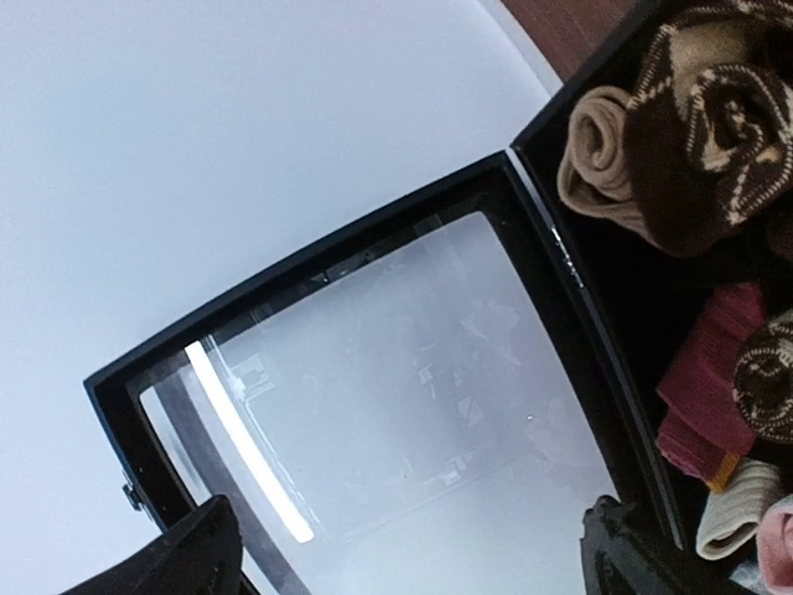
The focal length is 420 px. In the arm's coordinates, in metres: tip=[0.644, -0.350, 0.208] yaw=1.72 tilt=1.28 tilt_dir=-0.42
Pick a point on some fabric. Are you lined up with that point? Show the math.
Fabric: at (763, 371)
Spot straight below the gripper: (766, 270)
Offset right in the image ≈ 0.019 m
Offset up in the image ≈ 0.013 m, ignoring height (the point only appears below the landing spot because of the viewpoint)
Image right, in the arm's axes = (cos(yaw), sin(yaw)) = (cos(1.72), sin(1.72)) = (-0.149, 0.989)
Image up, in the arm's axes = (-sin(yaw), cos(yaw)) = (-0.989, -0.149)
Move = offset right · image right + offset up · image up = 0.019 · (-0.149, 0.989) + 0.013 · (-0.989, -0.149) = (-0.016, 0.017) m
New position = tip + move = (0.644, -0.350) + (-0.016, 0.017) = (0.628, -0.333) m
Distance to move = √((-0.016)² + 0.017²) = 0.023 m
Lined up (within 0.02 m)? 0.023 ≥ 0.02, so no
